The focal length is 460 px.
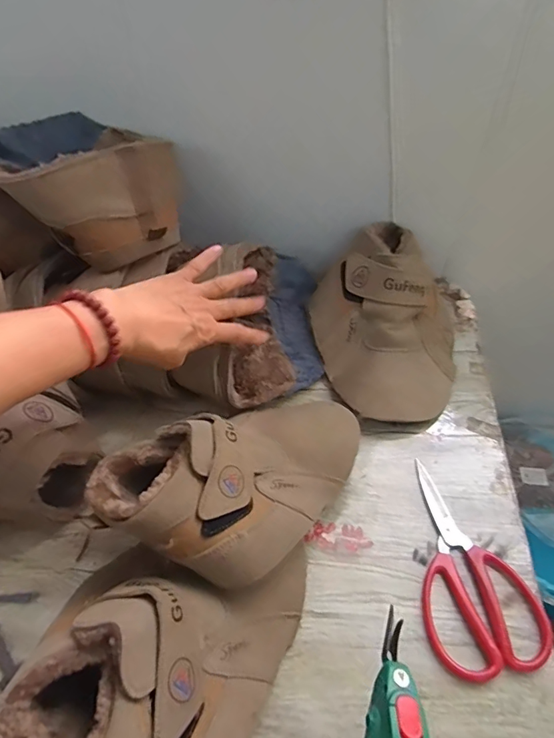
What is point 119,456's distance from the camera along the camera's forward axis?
0.371 meters

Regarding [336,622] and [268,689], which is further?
[336,622]

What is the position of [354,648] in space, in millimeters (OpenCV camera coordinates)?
(65, 234, 383)

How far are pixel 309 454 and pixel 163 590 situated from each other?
17.8 centimetres

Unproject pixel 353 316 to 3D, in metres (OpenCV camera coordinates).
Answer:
(0.091, -0.062, 0.544)

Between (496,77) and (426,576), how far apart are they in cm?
51.6

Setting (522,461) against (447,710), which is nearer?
(447,710)

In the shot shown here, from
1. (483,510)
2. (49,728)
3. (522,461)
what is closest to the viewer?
(49,728)

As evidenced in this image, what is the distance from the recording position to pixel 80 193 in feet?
1.456

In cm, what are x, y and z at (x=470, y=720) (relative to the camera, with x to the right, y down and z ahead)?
(14.9, 27.0, 35.2)

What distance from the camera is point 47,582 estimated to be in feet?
1.388

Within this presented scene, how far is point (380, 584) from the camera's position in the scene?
0.414 m

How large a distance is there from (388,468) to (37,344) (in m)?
0.355

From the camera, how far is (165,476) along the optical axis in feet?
1.135

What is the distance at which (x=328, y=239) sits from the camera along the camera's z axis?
2.324 ft

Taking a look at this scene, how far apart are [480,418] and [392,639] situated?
11.63 inches

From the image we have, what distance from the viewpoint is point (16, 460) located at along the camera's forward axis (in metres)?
0.380

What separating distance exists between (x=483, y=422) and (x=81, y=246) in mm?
478

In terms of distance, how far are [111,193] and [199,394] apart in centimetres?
22.9

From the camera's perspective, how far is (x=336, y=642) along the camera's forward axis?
38.7cm

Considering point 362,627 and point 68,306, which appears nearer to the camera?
point 68,306

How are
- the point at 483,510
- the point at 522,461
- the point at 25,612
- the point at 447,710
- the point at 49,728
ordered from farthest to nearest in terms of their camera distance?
the point at 522,461 → the point at 483,510 → the point at 25,612 → the point at 447,710 → the point at 49,728

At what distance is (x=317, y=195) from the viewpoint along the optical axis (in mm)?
681
